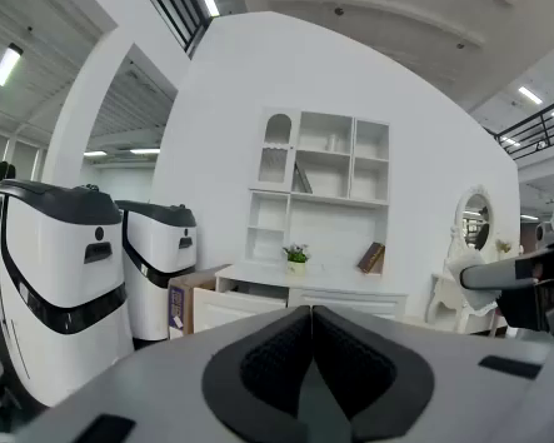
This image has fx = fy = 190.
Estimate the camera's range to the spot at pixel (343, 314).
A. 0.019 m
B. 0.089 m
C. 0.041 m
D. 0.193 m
B.
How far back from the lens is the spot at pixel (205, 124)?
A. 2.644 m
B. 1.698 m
B.
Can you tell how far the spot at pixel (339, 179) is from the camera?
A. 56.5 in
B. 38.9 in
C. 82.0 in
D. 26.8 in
A.
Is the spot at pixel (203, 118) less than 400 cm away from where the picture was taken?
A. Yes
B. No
A.
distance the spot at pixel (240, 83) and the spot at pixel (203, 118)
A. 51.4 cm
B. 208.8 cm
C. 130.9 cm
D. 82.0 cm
A.
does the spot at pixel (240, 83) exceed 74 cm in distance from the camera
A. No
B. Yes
B.
